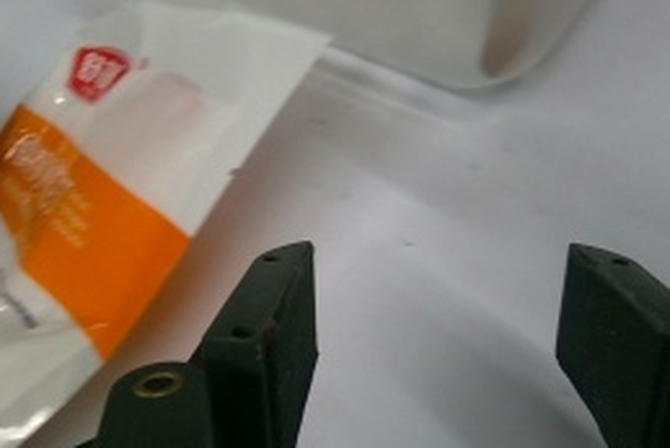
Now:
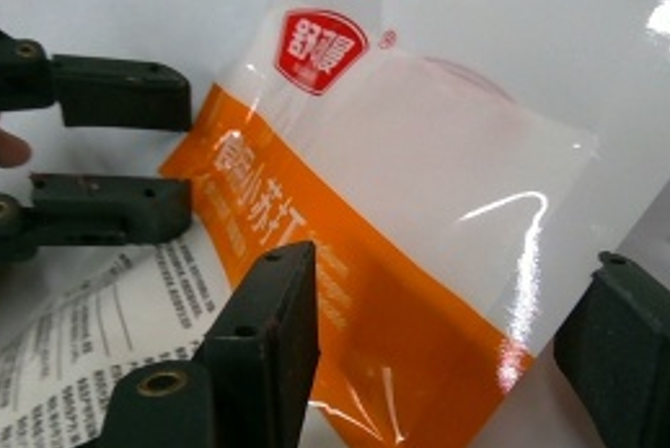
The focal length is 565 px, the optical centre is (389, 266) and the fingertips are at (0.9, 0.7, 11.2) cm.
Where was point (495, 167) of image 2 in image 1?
[189, 131]
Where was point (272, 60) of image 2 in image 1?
[65, 83]
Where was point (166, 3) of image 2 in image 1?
out of view
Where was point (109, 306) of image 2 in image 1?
out of view
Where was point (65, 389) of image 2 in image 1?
out of view
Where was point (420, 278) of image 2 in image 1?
[152, 217]
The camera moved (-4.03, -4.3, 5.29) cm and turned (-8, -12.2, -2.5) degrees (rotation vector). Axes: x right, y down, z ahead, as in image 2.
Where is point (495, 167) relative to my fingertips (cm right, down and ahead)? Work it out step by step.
In image 1: (189, 131)
Lens distortion: small
With the camera's turn undone = (189, 131) rotated by (8, 12.2, 2.5) degrees = (319, 47)
Disparity in x = 319 - 495 = -176 px
Pixels from centre = 319 - 389 = -70 px
Depth = (focal length · move right - pixels from centre · move ahead) / disparity = (565 · (-4.03) - (-70) · 5.29) / (-176) = (-2276.95 - (-370.3)) / (-176) = -1906.65 / (-176) = 10.8 cm
Right of the camera = (x - centre x) · depth / focal length = (495 - 389) · 10.8 / 565 = 2.0 cm
Down from the camera = (y - centre y) · depth / focal length = (167 - 266) · 10.8 / 565 = -1.9 cm
From the fingertips = (right, down, depth) - fingertips = (2.0, -1.9, 10.8) - (0.9, 0.7, 11.2) = (1.1, -2.6, -0.4) cm
Between the fingers? no
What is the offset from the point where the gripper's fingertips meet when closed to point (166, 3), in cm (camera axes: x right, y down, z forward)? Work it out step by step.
In image 1: out of view, so can't triangulate
Estimated depth ≈ 22.6 cm
Right of the camera = (x - centre x) · depth / focal length = (166 - 389) · 22.6 / 565 = -8.9 cm
Down from the camera = (y - centre y) · depth / focal length = (3 - 266) · 22.6 / 565 = -10.5 cm
From the fingertips = (right, down, depth) - fingertips = (-8.9, -10.5, 22.6) - (0.9, 0.7, 11.2) = (-9.8, -11.2, 11.4) cm
Between the fingers? no
